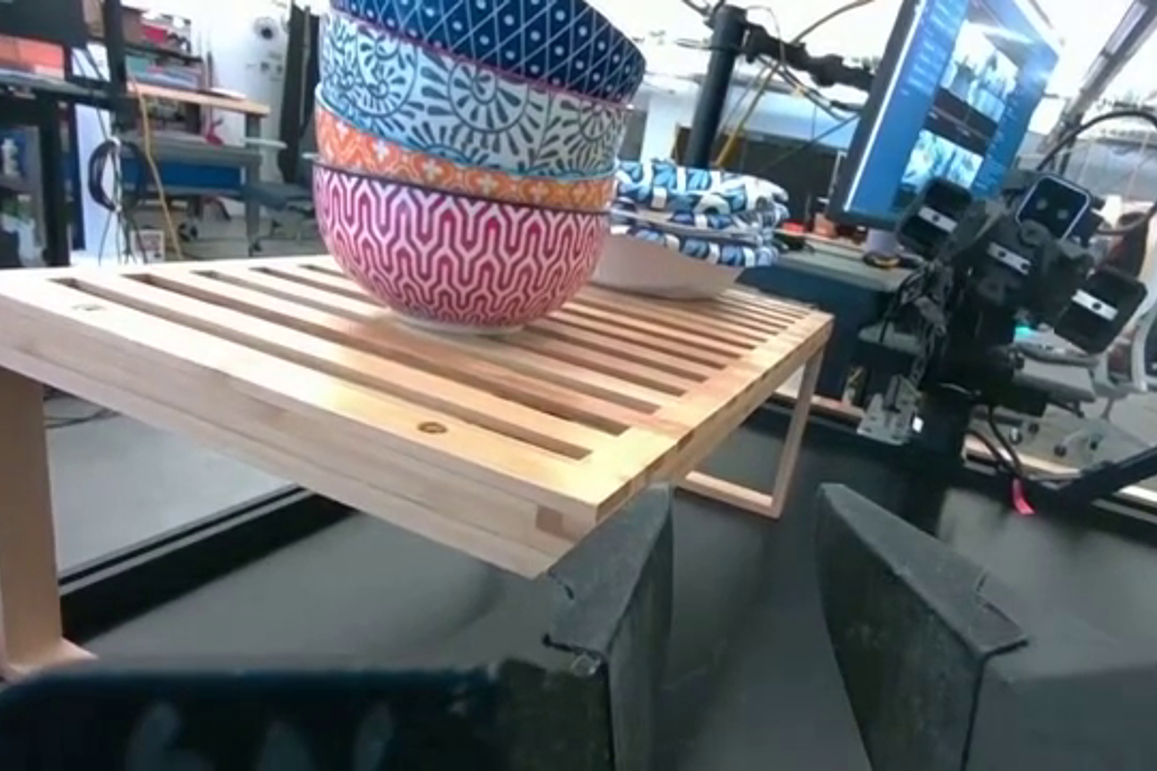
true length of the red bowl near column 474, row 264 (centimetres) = 10
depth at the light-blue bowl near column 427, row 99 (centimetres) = 23
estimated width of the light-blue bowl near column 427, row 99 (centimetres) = 3
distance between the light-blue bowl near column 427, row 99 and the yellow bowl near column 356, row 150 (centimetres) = 4
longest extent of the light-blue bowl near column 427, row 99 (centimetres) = 11
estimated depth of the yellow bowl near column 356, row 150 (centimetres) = 25
